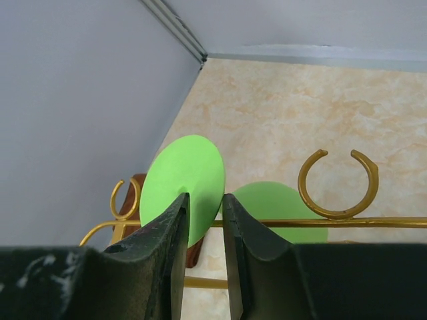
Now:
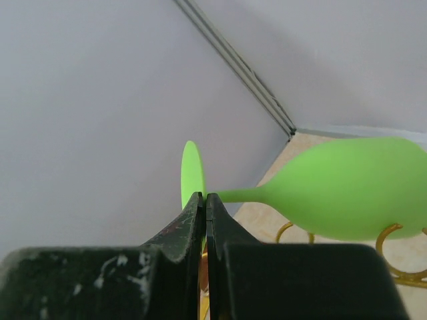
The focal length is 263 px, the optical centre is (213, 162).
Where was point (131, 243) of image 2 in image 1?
[34, 214]
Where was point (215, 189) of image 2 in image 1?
[127, 134]
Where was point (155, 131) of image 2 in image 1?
[26, 70]
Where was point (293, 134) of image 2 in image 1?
[204, 60]
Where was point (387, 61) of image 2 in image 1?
out of view
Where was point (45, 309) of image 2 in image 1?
on the gripper
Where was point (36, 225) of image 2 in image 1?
out of view
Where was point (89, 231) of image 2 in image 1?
out of view
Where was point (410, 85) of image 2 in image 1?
out of view
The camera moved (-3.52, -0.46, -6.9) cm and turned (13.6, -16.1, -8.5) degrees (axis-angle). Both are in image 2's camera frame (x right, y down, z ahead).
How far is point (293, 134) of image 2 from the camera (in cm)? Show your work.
In image 1: (204, 60)
Lens distortion: small
With the camera's turn undone = (204, 60) rotated by (-13.6, 16.1, 8.5) degrees = (288, 130)
Shift in x = 288 - 293 = -5 px, too small to triangulate
Depth ~ 90.0 cm
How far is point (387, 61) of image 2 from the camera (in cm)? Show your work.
In image 1: out of view, so can't triangulate
Depth ~ 46.2 cm
